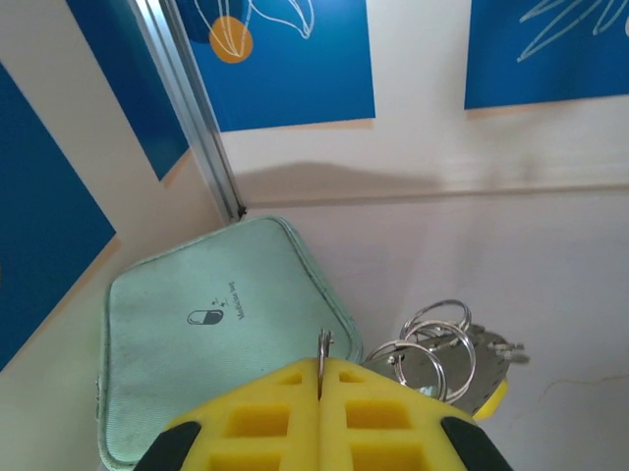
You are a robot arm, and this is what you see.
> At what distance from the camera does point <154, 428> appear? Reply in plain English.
From the lens, point <154, 428> is about 29.9 cm away.
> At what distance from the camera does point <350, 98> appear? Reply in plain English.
From the lens, point <350, 98> is about 55.5 cm away.
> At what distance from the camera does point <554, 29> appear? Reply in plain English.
From the lens, point <554, 29> is about 45.7 cm away.
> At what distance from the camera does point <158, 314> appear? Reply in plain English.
From the lens, point <158, 314> is about 39.5 cm away.
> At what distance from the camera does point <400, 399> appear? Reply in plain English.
From the lens, point <400, 399> is about 7.1 cm away.
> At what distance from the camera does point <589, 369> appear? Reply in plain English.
From the lens, point <589, 369> is about 36.5 cm away.
